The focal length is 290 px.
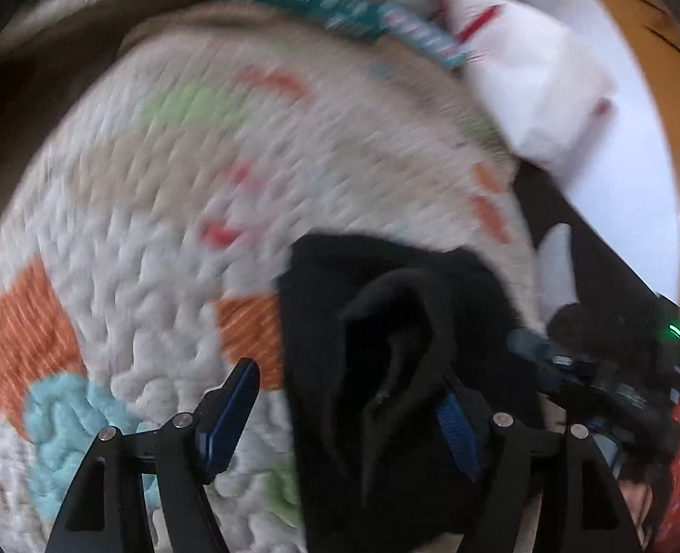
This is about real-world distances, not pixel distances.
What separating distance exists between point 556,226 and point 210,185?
0.55 metres

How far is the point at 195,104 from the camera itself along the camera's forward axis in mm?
191

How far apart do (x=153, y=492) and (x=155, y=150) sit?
0.21 meters

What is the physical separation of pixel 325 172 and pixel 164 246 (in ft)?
0.49

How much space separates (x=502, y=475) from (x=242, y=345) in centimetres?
12.8

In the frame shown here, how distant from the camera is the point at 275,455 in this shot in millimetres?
119

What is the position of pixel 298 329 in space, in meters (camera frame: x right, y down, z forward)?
(-0.021, 0.027, 0.144)

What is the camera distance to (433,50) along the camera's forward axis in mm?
436

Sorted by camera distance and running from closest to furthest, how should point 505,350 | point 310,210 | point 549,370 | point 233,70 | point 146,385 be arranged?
1. point 146,385
2. point 549,370
3. point 505,350
4. point 310,210
5. point 233,70

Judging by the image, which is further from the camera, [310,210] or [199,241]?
[310,210]

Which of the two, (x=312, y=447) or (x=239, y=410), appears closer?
(x=239, y=410)

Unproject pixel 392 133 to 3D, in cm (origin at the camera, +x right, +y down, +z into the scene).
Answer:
(6.7, -18.5, 33.1)

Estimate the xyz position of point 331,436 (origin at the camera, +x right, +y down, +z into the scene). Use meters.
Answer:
(-0.004, 0.076, 0.121)

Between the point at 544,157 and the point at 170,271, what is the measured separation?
646 mm

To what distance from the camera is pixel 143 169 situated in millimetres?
145

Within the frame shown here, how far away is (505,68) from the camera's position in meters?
0.39

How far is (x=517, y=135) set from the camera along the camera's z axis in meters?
0.43

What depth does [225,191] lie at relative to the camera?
0.565ft

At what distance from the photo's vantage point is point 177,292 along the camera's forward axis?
0.13 metres

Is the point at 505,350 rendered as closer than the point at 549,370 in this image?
No

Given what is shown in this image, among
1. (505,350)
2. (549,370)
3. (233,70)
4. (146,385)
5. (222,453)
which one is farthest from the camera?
(233,70)

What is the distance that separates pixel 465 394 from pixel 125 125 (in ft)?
0.89

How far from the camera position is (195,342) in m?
0.13
